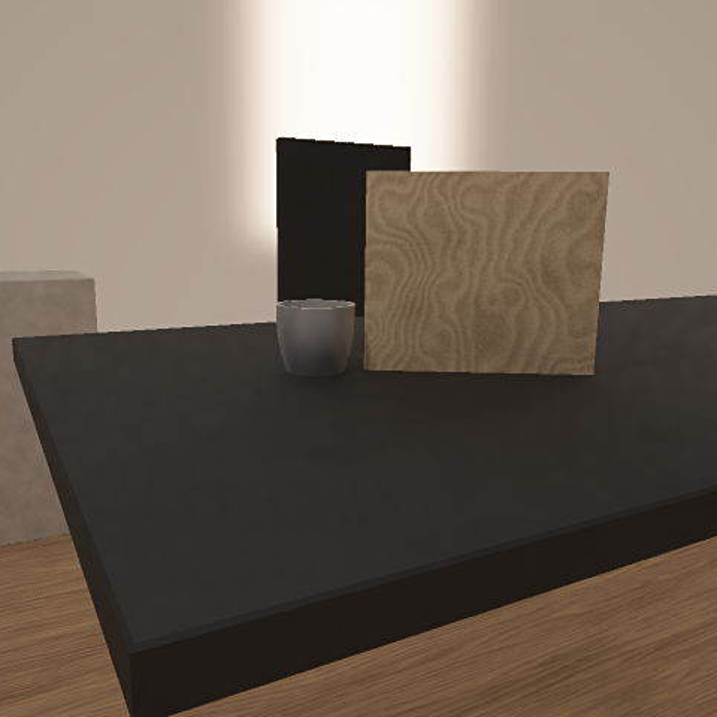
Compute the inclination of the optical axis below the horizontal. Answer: 11°.
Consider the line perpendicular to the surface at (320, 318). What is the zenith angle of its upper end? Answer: 89°.
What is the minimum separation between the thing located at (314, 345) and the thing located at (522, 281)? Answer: 0.9 centimetres.
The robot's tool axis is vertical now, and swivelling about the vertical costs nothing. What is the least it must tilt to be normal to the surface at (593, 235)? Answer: 90°.
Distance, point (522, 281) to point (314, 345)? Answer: 19.6 centimetres.
